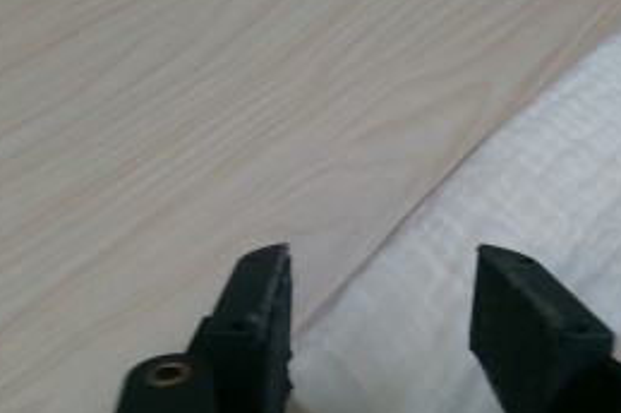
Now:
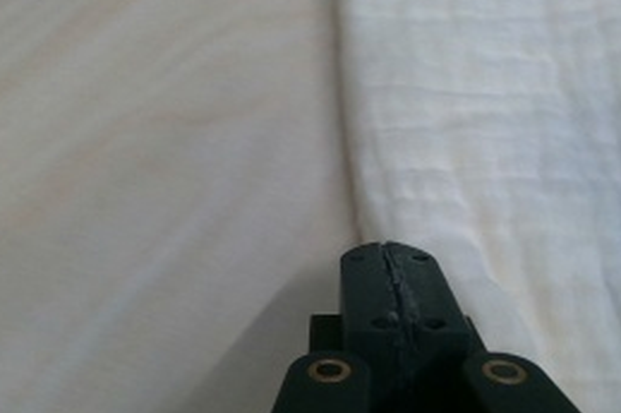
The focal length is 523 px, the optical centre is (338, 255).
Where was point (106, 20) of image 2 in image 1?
[234, 157]
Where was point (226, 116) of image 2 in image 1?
[306, 223]
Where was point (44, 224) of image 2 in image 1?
[184, 284]
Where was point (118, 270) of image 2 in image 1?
hidden
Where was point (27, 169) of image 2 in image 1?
[177, 249]
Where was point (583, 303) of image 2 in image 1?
hidden
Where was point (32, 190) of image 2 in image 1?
[179, 263]
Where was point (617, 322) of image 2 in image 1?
hidden
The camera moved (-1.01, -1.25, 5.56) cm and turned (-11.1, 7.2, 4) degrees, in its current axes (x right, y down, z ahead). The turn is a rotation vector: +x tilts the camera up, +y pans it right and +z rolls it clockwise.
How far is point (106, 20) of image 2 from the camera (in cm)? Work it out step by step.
Match in image 1: (234, 157)
Lens distortion: small
With the camera's turn undone = (234, 157) rotated by (11.1, -7.2, -4) degrees = (144, 52)
Parallax in x = 144 - 106 = 38 px
Pixels from centre = 144 - 338 = -194 px
Depth = (focal length · move right - pixels from centre · move ahead) / parallax = (523 · (-1.01) - (-194) · 5.56) / 38 = (-528.23 - (-1078.64)) / 38 = 550.41 / 38 = 14.5 cm
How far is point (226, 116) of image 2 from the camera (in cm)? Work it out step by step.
Match in image 1: (306, 223)
Lens distortion: small
With the camera's turn undone = (306, 223) rotated by (11.1, -7.2, -4) degrees = (231, 122)
Parallax in y = 122 - 116 = 6 px, too small to triangulate
Estimated depth ≈ 12.9 cm
